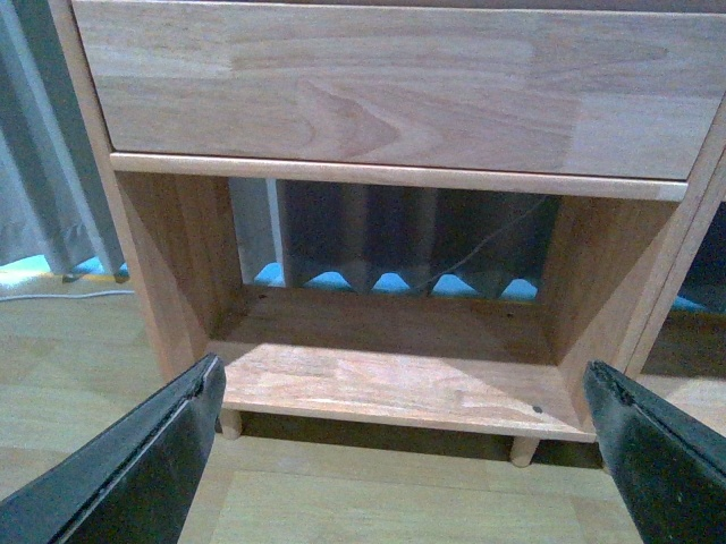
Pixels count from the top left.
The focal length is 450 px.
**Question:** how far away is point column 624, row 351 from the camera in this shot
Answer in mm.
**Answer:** 495mm.

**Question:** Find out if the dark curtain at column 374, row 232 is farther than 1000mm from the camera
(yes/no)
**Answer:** No.

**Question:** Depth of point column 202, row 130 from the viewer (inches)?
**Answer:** 16.4in.

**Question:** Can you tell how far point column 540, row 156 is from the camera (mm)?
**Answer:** 396mm.

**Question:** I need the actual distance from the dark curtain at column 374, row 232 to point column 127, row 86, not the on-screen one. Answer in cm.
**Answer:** 52.3cm.

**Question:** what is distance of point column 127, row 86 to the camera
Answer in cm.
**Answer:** 40.0cm.

